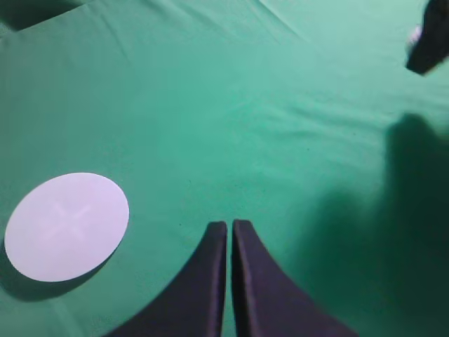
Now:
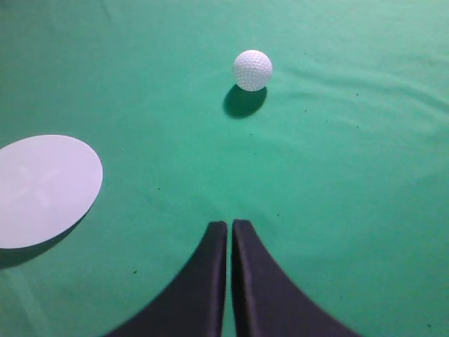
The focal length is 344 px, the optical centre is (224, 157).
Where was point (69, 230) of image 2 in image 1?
[103, 264]
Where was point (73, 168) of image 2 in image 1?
[102, 205]
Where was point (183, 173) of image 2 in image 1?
[200, 209]
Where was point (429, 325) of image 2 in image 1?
out of view
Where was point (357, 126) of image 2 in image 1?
[354, 165]
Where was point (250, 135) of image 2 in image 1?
[259, 173]
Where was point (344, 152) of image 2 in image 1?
[342, 190]
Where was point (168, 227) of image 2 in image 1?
hidden
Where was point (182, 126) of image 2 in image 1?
[197, 163]
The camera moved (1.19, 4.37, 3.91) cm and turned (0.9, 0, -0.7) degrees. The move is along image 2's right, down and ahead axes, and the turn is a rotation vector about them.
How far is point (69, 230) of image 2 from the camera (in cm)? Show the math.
In image 1: (103, 264)
Lens distortion: small
Corrected for the turn = (103, 264) rotated by (-0.9, 0, 0.7) degrees = (101, 268)
Parallax in y = 268 - 230 = 38 px
Pixels from centre = 268 - 157 = 111 px
Depth = (focal length × move down - pixels from centre × move ahead) / parallax = (344 × 4.37 - 111 × 3.91) / 38 = (1503.28 - 434.01) / 38 = 1069.27 / 38 = 28.1 cm
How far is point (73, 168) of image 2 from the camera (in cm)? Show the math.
In image 1: (102, 205)
Lens distortion: small
Corrected for the turn = (102, 205) rotated by (-0.9, 0, 0.7) degrees = (101, 209)
Parallax in y = 209 - 168 = 41 px
Pixels from centre = 209 - 157 = 52 px
Depth = (focal length × move down - pixels from centre × move ahead) / parallax = (344 × 4.37 - 52 × 3.91) / 41 = (1503.28 - 203.32) / 41 = 1299.96 / 41 = 31.7 cm
